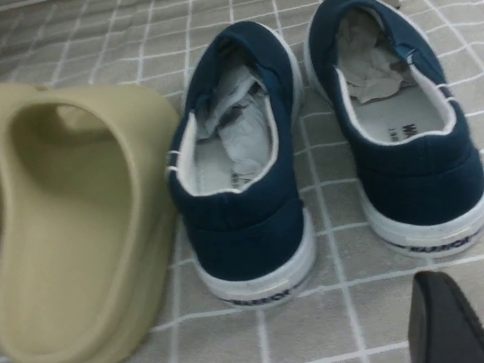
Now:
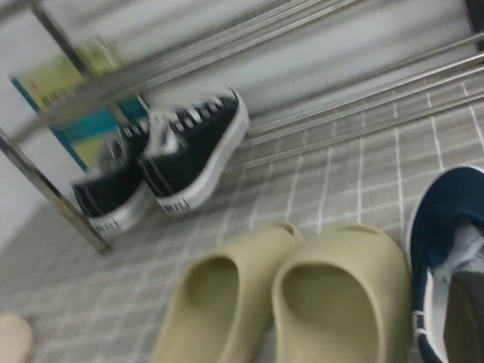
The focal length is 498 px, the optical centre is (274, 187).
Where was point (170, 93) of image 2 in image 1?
out of view
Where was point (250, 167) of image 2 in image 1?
[12, 31]
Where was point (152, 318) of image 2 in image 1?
out of view
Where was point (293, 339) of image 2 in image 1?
[29, 208]
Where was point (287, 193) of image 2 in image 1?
[56, 60]
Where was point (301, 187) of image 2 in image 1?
[73, 54]
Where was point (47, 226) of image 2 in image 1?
out of view
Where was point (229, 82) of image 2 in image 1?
out of view
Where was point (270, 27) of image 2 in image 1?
out of view
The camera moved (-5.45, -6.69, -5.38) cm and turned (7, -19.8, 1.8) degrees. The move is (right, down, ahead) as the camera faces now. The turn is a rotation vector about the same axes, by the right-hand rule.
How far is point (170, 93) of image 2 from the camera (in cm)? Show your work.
Match in image 1: out of view, so can't triangulate
Estimated depth ≈ 87.7 cm
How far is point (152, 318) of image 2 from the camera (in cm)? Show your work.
Match in image 1: out of view, so can't triangulate
Estimated depth ≈ 54.7 cm
